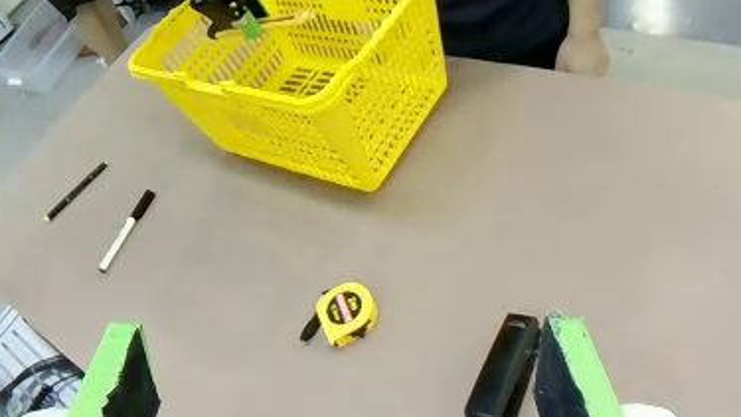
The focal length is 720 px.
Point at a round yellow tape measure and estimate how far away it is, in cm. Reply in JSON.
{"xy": [344, 307], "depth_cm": 71.0}
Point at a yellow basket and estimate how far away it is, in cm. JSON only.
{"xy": [327, 95], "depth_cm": 68.9}
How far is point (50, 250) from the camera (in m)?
1.001
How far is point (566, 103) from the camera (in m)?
0.808
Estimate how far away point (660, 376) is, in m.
0.543
